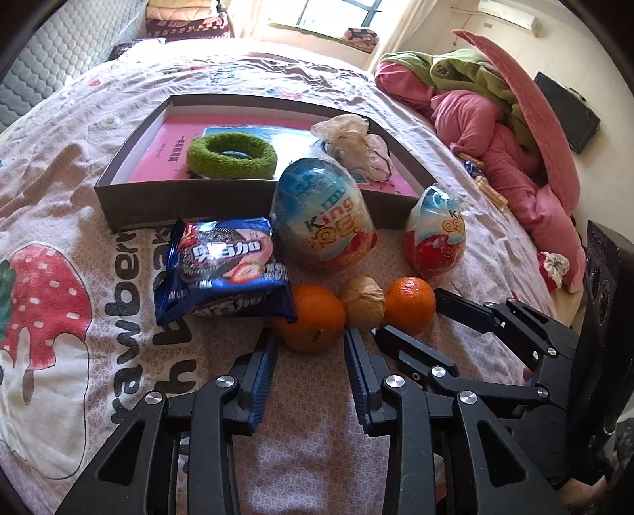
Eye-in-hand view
Measuring in pixels up from the bottom edge of the photo, is the walnut at (363, 303) at a lesser height than the big egg at (324, 216)?
Yes
After a left-right flip of the picture, where would the blue cookie pack at (221, 265) sit relative to the walnut at (363, 303): right or left?
Right
Starting at the big egg at (324, 216) and applying the offset to the blue cookie pack at (221, 265) twice, on which side of the blue cookie pack at (221, 265) do you land, right or left?
Left
To stack the big egg at (324, 216) on top of the small egg at (436, 234), which way across the picture must the big egg at (324, 216) be moved, left or right?
Right
